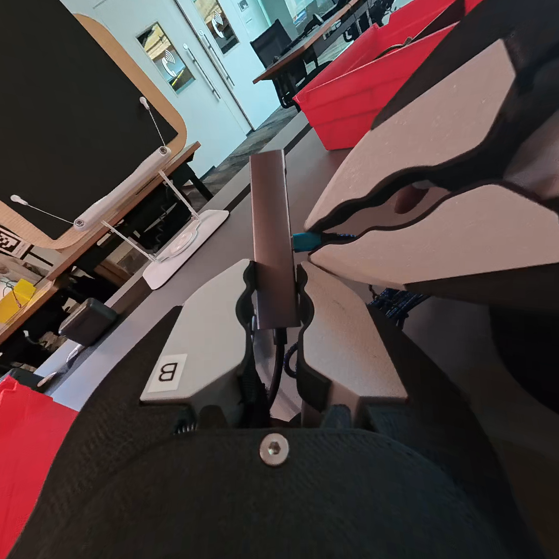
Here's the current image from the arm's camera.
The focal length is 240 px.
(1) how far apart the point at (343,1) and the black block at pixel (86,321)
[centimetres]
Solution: 291.2 cm.
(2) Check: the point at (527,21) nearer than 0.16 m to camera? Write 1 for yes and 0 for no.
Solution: 1
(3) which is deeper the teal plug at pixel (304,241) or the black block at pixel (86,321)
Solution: The black block.
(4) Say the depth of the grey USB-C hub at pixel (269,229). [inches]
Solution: 5.2 in.
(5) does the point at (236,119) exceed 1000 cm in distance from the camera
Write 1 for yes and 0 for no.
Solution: 0
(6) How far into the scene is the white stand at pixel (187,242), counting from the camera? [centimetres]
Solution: 52.8 cm.
